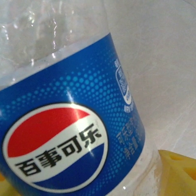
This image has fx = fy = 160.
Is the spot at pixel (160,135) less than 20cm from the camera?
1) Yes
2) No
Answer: 1
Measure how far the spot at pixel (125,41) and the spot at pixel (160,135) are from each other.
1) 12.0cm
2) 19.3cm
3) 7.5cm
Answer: 3
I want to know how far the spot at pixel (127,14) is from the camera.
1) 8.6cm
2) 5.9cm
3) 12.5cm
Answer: 1
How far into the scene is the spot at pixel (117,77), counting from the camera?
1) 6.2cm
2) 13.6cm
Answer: 1
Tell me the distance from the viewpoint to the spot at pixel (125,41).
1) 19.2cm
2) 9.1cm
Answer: 2
